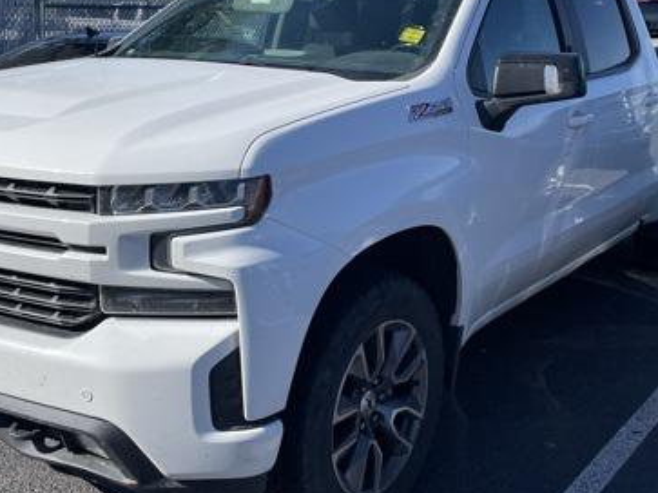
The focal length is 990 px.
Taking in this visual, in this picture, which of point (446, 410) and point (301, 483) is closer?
point (301, 483)

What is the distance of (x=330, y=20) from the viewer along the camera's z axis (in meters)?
4.02

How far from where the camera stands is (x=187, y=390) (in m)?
2.60

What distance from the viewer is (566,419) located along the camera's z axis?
4.37 m

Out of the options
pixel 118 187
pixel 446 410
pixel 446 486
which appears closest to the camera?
pixel 118 187

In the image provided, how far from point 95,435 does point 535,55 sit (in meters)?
2.07

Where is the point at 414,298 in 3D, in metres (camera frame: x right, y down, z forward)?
(0.28, 0.17, 3.30)

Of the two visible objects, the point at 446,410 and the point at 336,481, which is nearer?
the point at 336,481

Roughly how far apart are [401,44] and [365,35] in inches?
7.9

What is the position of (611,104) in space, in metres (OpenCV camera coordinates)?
(1.37, -0.69, 4.84)

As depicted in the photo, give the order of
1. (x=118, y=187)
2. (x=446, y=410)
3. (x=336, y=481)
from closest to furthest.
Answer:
(x=118, y=187), (x=336, y=481), (x=446, y=410)

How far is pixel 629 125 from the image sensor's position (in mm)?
5103

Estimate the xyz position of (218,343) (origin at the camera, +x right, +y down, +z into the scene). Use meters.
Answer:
(-0.29, 0.25, 2.60)

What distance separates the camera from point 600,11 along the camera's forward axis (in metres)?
5.17

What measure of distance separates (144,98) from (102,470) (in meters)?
1.16

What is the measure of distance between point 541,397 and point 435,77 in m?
1.79

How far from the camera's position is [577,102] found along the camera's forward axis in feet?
14.5

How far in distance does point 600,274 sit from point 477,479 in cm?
311

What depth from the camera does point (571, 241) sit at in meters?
4.65

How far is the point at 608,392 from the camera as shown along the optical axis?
15.4 feet

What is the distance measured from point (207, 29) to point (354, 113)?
1.53m

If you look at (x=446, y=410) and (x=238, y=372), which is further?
(x=446, y=410)

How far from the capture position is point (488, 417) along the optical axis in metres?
4.34
